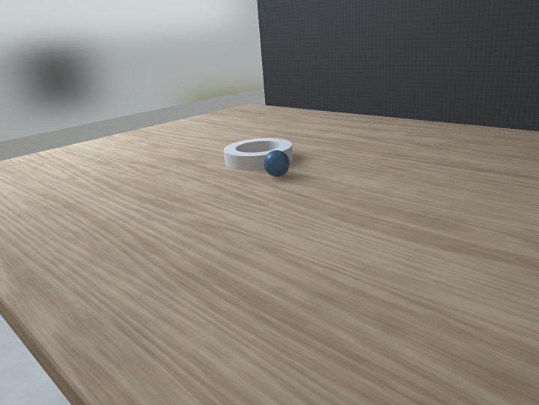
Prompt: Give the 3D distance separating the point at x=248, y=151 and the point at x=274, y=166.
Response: Approximately 15.5 cm.

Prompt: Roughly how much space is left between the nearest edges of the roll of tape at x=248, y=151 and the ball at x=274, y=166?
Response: Approximately 2.2 cm.

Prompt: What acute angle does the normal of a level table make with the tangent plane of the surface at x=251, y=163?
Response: Approximately 0°.

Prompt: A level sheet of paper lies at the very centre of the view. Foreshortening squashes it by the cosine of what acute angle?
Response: Approximately 69°.

